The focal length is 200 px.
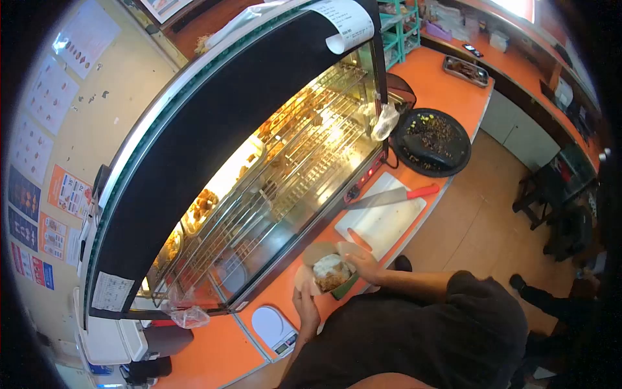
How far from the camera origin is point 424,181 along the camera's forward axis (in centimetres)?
64.8

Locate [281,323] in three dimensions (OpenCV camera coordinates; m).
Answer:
(-0.101, 0.458, 0.627)

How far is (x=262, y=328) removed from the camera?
2.076 feet

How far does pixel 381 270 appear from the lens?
421 millimetres

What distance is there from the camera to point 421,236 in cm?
123.5

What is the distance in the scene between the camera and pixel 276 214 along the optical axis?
67.1 centimetres

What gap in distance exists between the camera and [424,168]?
653 millimetres

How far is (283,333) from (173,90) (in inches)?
30.23

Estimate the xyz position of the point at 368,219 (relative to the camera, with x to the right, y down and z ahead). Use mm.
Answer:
(216, 74, 691)

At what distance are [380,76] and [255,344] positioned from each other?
3.342ft

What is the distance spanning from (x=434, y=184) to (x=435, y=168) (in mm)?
63

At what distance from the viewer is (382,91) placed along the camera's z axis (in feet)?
1.40

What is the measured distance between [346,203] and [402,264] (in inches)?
35.14

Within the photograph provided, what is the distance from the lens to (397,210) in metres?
0.67

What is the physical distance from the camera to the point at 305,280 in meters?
0.49

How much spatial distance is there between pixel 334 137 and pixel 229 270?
0.61 metres

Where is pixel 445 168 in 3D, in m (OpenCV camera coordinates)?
(0.515, -0.116, 0.614)
